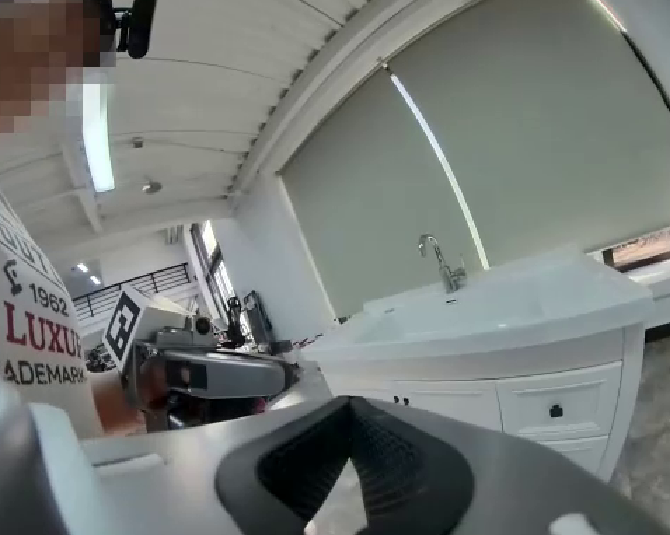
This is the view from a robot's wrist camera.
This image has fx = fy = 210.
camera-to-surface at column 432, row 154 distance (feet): 4.8
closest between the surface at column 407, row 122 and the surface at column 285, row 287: surface at column 407, row 122
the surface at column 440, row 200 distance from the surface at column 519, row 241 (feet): 2.1
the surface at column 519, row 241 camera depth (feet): 3.9
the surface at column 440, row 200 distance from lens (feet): 4.9
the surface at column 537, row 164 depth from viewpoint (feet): 3.3
